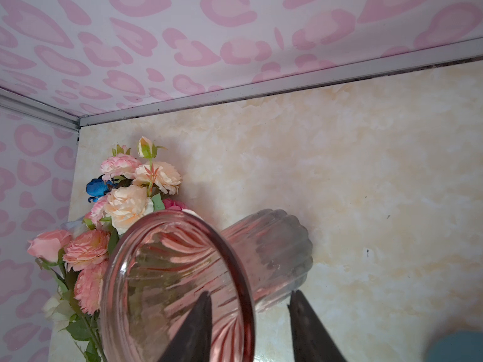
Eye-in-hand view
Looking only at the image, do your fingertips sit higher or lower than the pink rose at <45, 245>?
lower

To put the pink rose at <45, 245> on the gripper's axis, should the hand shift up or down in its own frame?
down

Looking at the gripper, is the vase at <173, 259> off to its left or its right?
left

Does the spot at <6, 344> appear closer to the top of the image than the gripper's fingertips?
nope

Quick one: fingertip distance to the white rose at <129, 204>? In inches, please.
10.8 in

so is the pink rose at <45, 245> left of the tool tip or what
yep

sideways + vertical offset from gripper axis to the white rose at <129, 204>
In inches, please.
6.7 in to the left, 3.0 in down

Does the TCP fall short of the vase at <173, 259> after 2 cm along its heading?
yep

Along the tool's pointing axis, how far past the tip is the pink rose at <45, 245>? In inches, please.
8.4 in

